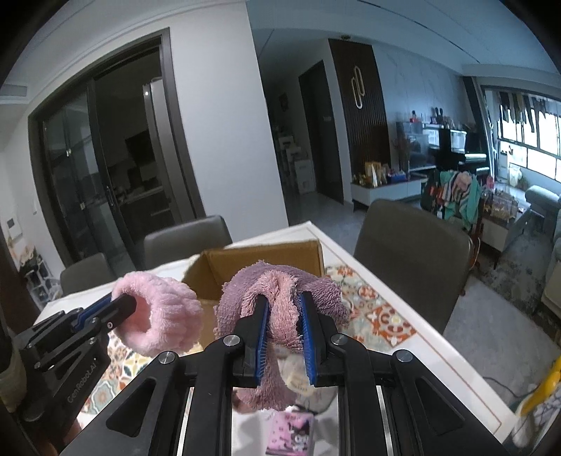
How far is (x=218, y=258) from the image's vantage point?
41.0cm

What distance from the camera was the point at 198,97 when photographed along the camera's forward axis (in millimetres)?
1123

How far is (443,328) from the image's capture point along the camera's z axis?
1.130ft

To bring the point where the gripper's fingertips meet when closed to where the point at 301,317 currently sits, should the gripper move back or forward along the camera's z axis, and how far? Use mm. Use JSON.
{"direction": "back", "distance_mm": 28}

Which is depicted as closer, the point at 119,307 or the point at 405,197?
the point at 119,307

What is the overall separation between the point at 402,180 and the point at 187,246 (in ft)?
8.240

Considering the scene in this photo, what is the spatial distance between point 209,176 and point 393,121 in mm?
2489

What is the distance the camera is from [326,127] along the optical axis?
2.694 metres

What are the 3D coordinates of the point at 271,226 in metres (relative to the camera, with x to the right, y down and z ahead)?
(-0.092, -0.120, 1.656)

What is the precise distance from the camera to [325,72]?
6.817 feet

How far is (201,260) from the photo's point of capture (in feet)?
1.302

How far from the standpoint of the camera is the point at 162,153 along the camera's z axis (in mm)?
1395

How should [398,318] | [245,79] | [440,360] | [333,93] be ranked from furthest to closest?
[333,93], [245,79], [398,318], [440,360]

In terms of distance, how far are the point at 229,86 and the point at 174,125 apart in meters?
0.449

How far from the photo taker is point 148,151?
2.778m

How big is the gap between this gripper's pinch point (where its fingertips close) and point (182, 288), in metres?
0.073

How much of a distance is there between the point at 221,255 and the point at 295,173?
3419mm

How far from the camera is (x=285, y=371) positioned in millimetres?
288

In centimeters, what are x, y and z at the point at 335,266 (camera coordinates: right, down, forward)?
(13.2, 6.3, 54.0)

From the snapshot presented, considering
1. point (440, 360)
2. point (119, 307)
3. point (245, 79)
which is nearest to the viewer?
point (119, 307)

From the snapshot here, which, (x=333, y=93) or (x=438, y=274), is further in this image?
(x=333, y=93)

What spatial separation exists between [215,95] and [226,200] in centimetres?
75.9

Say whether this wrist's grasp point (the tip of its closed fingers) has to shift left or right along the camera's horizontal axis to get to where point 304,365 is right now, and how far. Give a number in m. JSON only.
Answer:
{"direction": "right", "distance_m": 0.031}

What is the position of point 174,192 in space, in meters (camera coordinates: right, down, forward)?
(-0.876, -0.392, 1.546)

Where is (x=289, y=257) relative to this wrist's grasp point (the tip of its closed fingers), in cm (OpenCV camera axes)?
(1.0, -0.7, 26.2)

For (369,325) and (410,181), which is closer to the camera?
(369,325)

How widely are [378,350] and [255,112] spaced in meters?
1.482
